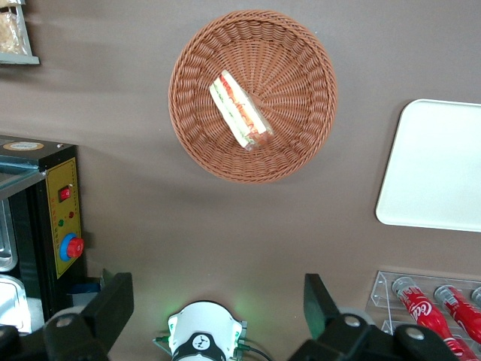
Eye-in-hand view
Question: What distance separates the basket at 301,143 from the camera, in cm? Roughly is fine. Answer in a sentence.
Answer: From the viewpoint of this photo, the basket at 301,143 is 56 centimetres away.

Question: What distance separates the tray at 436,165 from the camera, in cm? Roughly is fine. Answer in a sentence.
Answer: From the viewpoint of this photo, the tray at 436,165 is 60 centimetres away.

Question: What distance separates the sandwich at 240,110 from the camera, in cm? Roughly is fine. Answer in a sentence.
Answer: From the viewpoint of this photo, the sandwich at 240,110 is 47 centimetres away.

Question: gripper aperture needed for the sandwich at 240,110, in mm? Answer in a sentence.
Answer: The physical width of the sandwich at 240,110 comes out to 55 millimetres.

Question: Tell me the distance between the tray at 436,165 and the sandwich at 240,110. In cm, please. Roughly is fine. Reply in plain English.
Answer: Straight-line distance, the tray at 436,165 to the sandwich at 240,110: 43 centimetres.

